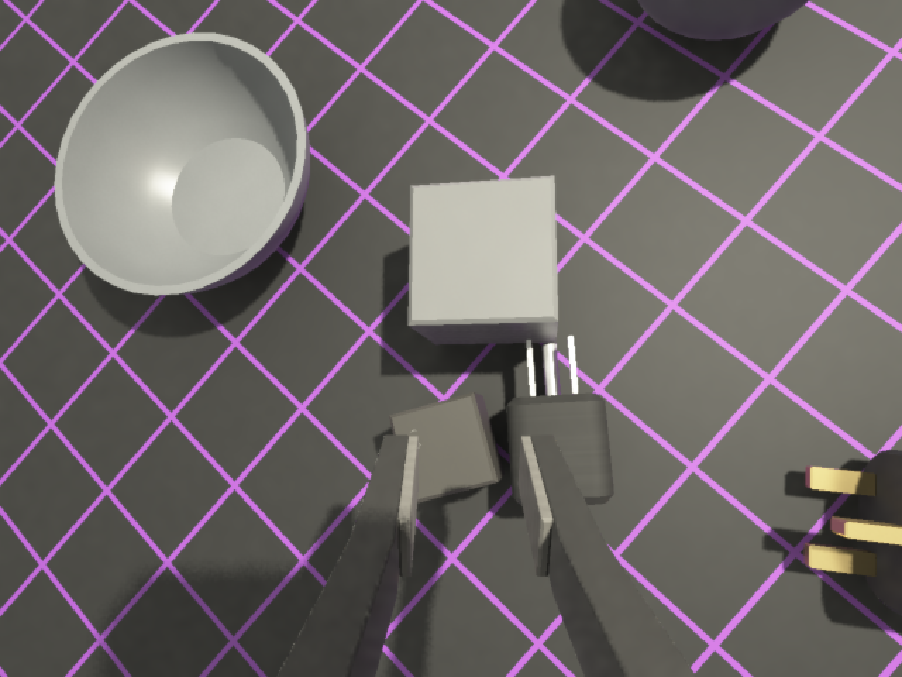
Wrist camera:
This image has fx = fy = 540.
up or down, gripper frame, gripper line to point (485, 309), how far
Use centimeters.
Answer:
up: 1.7
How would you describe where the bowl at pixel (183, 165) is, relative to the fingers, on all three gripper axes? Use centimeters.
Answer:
left: 11.0, then up: 5.1, then forward: 13.5
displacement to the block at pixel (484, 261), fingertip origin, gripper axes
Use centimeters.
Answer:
right: 0.6, then up: 2.9, then forward: 5.5
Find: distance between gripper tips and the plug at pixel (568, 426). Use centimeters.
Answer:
5.6
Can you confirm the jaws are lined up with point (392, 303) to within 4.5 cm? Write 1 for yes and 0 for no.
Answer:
1
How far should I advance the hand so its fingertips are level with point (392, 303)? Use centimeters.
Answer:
9.7
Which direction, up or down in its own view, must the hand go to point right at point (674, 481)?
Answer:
down
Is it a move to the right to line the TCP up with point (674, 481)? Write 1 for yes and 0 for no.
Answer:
1
